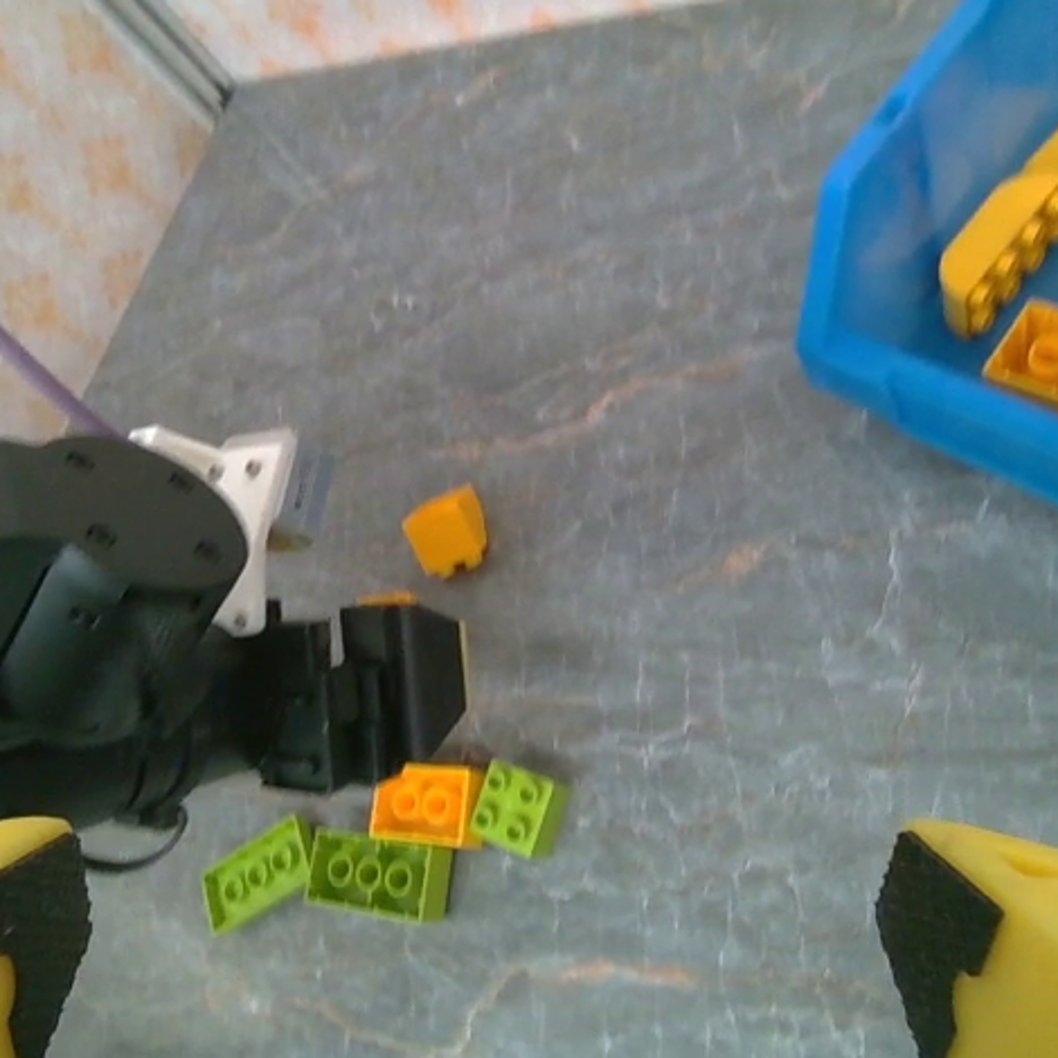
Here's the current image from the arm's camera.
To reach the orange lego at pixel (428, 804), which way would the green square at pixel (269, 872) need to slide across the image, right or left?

right

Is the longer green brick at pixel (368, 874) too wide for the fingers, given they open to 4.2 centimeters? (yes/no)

no

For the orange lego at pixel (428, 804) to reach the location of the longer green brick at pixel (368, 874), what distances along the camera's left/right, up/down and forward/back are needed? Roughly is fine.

3 centimeters left / 3 centimeters down / 1 centimeter forward

